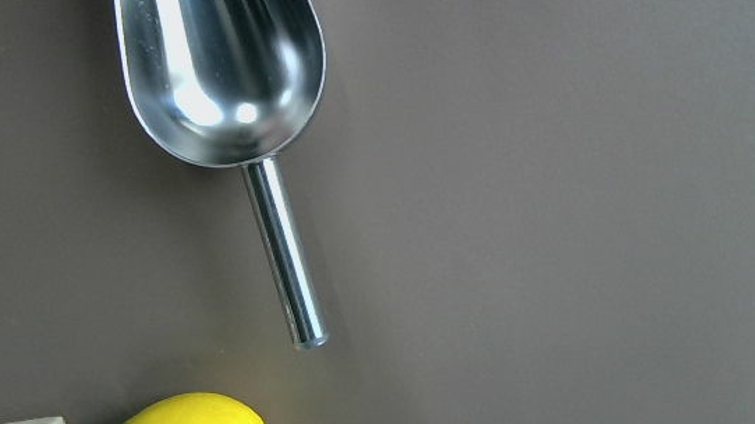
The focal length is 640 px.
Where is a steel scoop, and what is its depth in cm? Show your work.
Location: (222, 35)
Endpoints: (140, 125), (321, 96)
Apparent span = sqrt((321 - 140)**2 + (125 - 96)**2) = 183 px
True span ~ 8.7 cm
Distance from the camera = focal length * true span / apparent span = 640 * 8.7 / 183 = 30.4 cm
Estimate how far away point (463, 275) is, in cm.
36.4
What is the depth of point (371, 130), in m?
0.35
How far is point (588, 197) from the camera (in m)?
0.35
